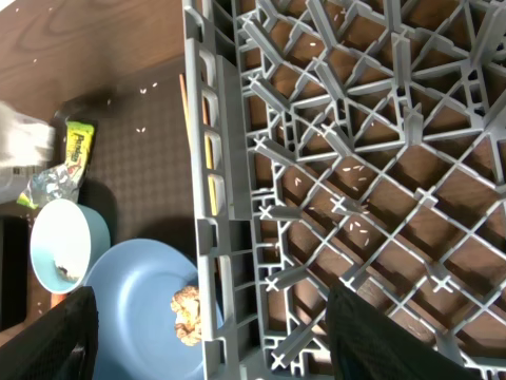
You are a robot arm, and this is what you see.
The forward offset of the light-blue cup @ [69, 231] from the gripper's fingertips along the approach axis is 328 millimeters.
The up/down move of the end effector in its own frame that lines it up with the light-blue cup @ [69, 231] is 178 millimeters down.
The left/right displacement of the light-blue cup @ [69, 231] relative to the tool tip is 203 millimeters left.
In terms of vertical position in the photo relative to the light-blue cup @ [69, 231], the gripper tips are further down.
